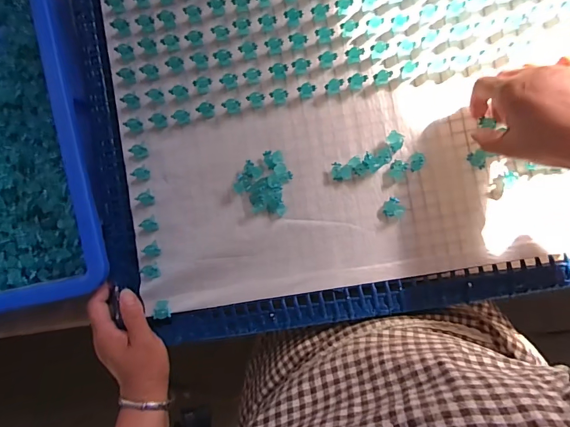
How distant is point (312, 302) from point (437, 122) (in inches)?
8.42

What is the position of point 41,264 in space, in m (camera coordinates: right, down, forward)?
(-0.271, 0.056, 0.424)

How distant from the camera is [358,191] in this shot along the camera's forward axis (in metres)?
0.37

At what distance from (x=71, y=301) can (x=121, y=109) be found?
0.25 m

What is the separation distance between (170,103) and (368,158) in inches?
8.25

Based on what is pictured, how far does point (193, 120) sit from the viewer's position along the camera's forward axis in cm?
38.7

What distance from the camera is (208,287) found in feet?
1.25

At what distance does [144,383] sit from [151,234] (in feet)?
0.47

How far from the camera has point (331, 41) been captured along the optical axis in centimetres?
38.0

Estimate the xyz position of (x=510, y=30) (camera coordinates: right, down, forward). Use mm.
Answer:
(215, -175, 361)

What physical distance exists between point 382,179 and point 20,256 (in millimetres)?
398

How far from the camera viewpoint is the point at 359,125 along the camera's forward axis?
0.38 m

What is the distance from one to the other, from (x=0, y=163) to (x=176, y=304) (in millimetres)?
267

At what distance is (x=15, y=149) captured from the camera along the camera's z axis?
0.44 m

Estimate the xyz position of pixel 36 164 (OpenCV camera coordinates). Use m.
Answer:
(-0.281, -0.056, 0.430)

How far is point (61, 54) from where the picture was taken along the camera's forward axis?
378 mm

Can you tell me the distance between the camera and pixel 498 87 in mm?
306

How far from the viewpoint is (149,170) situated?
0.39 metres
